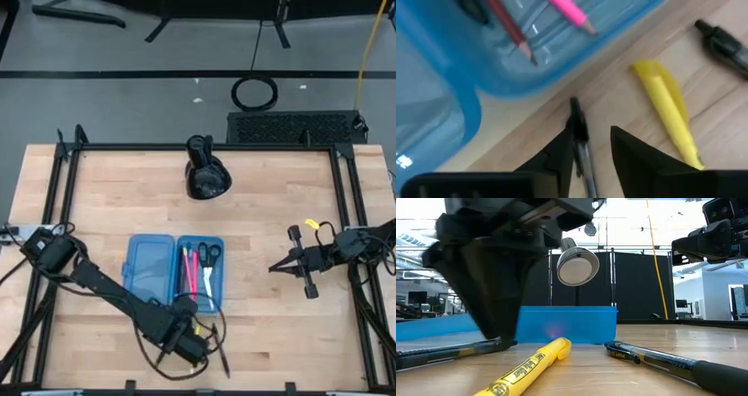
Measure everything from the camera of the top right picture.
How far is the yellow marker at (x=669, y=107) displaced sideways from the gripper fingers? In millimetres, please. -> Right by 47 mm
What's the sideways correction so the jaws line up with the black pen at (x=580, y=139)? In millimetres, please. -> Left by 6 mm
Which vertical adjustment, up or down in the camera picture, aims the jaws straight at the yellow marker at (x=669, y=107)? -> Up
